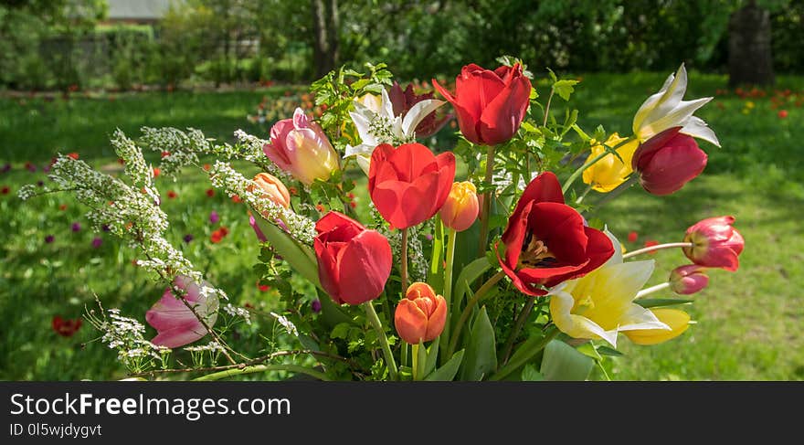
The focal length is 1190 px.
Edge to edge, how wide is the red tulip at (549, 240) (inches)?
Around 3.1 inches, I'd say.

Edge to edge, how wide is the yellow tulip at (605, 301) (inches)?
Around 3.4 inches, I'd say.

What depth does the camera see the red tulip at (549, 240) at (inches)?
Roughly 35.0 inches from the viewpoint.

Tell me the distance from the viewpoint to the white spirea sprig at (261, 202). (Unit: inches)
Estimated at 34.8 inches.

